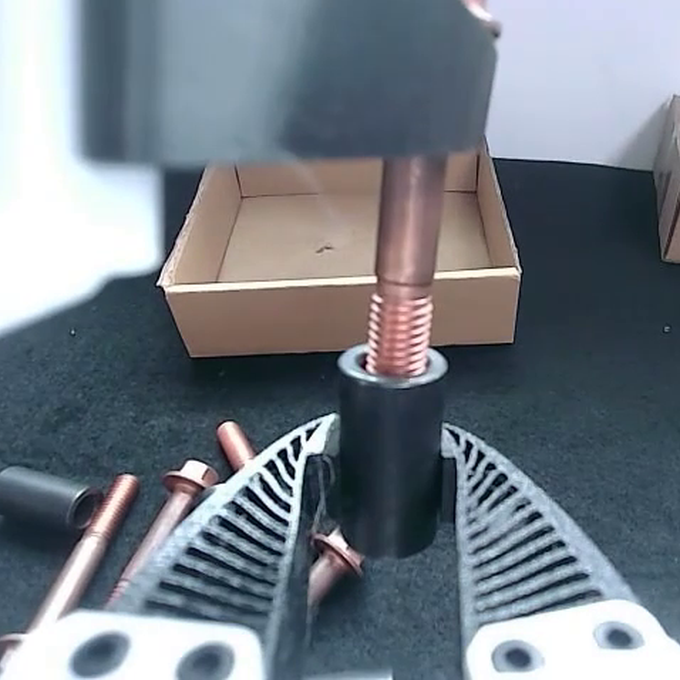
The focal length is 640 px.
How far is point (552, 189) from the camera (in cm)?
43.0
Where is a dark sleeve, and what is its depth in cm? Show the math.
Pixel: (39, 495)
Opposite edges: (35, 529), (50, 475)
Span in the image = sqrt((50 - 35)**2 + (529 - 475)**2) = 56 px
Actual span ~ 2.0 cm
Distance from the camera = focal length * actual span / span in the image = 640 * 2.0 / 56 = 22.9 cm
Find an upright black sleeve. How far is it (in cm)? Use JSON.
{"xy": [391, 474], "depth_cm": 11.7}
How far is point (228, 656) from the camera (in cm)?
7.4
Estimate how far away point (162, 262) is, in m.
0.380
